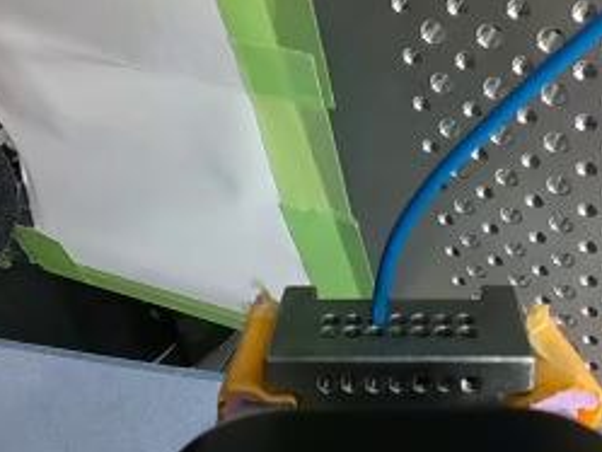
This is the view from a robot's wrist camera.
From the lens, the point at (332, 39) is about 26.6 centimeters away.
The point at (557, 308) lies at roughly 30.7 centimeters from the camera.
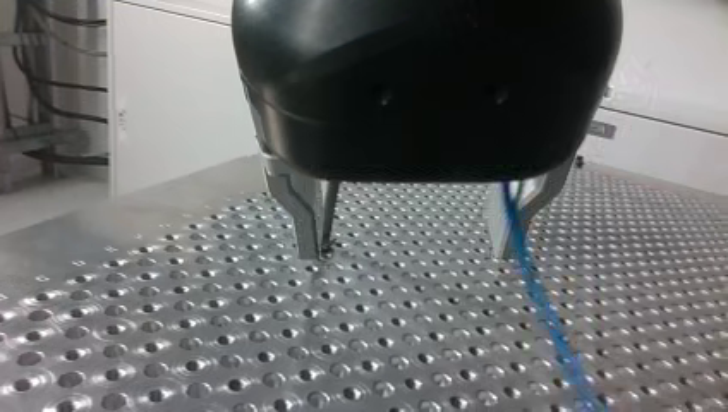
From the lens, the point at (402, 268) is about 31.6 centimeters away.
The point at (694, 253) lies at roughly 43.7 centimeters from the camera.
